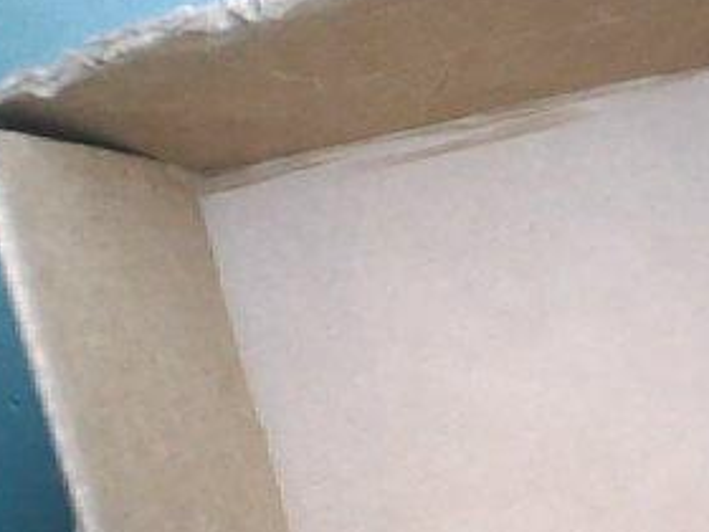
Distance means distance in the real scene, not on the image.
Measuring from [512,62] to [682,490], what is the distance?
0.118m

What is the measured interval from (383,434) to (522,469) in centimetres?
3.4

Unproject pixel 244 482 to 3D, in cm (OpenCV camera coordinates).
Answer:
(-2.2, 4.4, 25.7)

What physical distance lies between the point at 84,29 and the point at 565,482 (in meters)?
0.152

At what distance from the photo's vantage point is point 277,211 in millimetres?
290

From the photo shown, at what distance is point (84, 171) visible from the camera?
0.214 meters

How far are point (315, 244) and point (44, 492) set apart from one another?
8.3 cm

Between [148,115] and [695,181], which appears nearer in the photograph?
[148,115]

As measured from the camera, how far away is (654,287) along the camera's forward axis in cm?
29.9

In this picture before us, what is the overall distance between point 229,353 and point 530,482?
78 millimetres

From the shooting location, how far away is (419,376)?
29.1 centimetres

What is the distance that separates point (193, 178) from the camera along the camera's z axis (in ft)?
0.936

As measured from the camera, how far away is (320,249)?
290 millimetres

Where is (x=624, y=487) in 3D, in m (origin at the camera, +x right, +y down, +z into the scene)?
(0.065, 0.053, 0.295)

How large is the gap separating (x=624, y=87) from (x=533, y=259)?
0.156 ft

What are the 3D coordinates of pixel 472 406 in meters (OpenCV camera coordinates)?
(0.028, 0.033, 0.292)

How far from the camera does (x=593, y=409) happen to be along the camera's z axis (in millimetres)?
295

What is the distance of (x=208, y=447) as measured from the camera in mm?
237

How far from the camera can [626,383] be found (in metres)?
0.297
